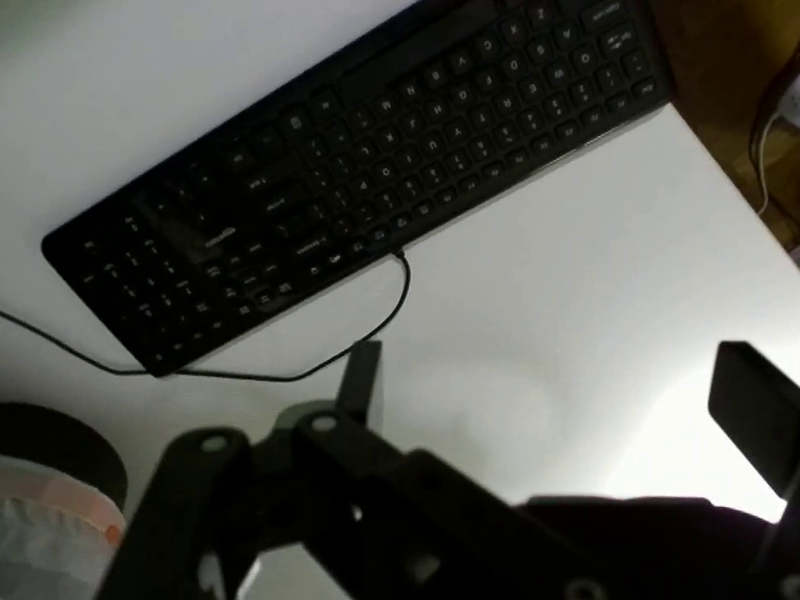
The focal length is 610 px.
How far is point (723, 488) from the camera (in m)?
0.620
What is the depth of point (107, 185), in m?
0.439
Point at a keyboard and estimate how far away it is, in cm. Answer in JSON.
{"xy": [481, 84], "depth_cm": 39.8}
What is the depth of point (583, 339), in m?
0.527
